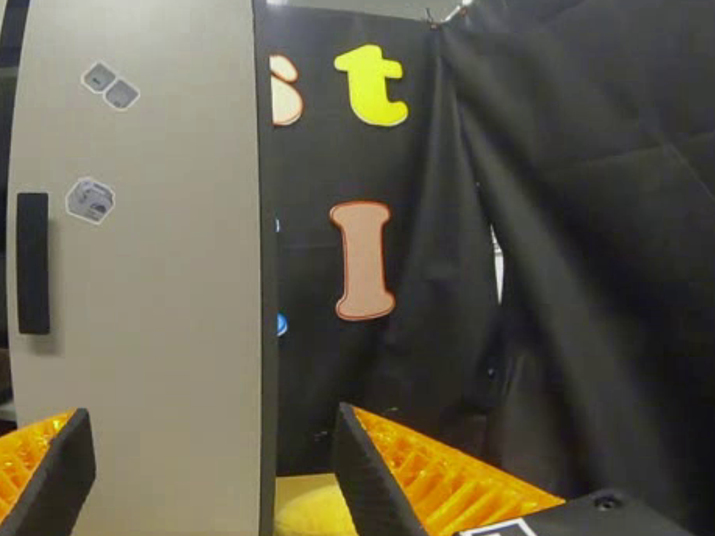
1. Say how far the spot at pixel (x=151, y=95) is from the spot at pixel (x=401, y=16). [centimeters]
123.5 cm.
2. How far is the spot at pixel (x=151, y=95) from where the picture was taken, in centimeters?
39.0 cm.
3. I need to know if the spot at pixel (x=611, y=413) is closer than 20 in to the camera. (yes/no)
No.
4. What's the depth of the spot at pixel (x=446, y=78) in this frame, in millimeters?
1307 mm.
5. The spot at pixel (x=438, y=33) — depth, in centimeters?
132.4 cm.
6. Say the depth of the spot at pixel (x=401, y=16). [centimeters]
135.7 cm.
